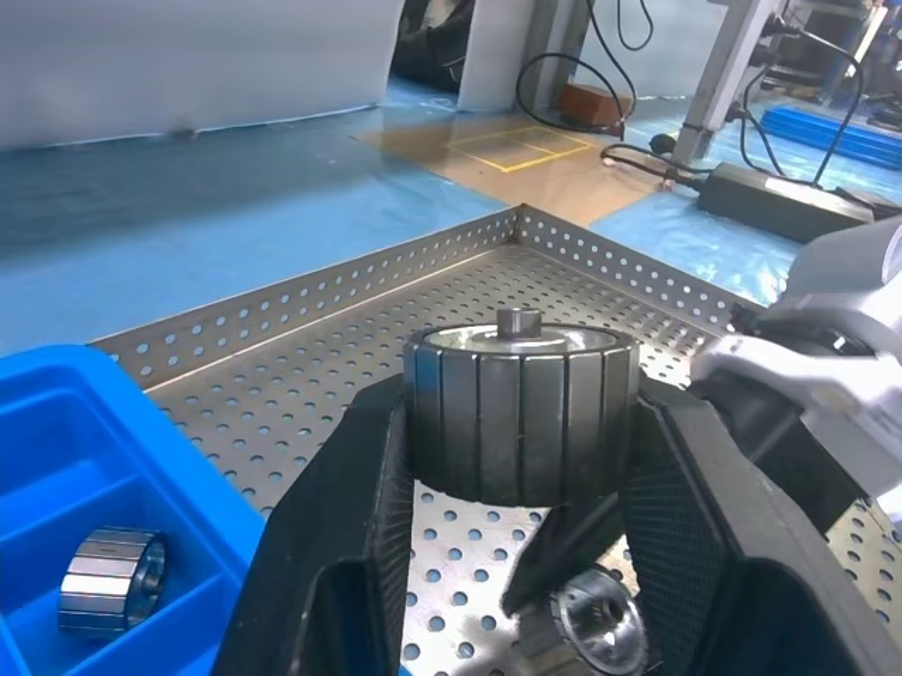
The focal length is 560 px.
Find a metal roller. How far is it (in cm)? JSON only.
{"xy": [519, 409], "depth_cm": 7.6}
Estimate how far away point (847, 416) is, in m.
0.166
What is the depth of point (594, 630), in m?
0.196
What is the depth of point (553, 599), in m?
0.195
